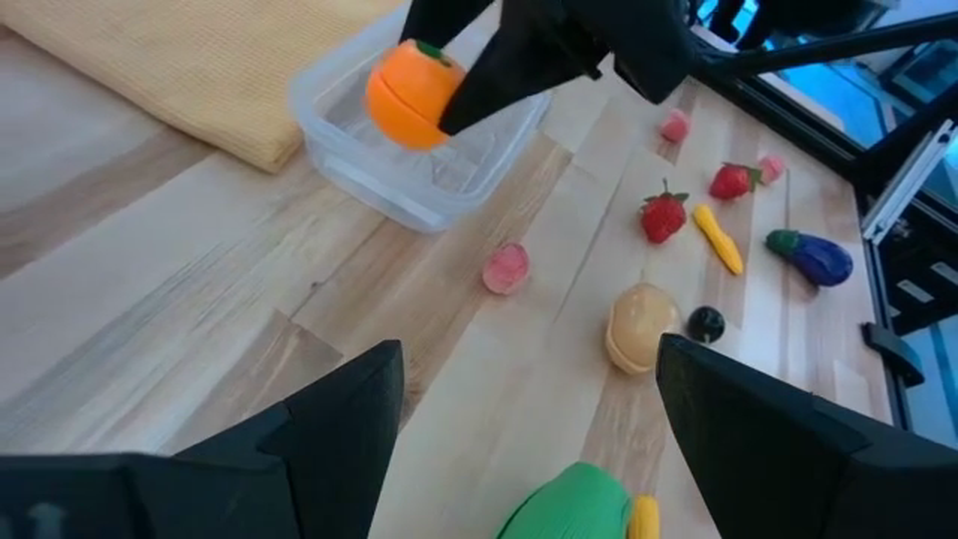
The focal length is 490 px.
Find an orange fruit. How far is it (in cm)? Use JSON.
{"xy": [416, 77], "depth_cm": 23.2}
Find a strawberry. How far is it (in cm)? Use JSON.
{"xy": [663, 211], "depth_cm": 37.1}
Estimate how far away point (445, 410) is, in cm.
24.3
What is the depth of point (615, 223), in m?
0.379
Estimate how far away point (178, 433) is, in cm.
19.5
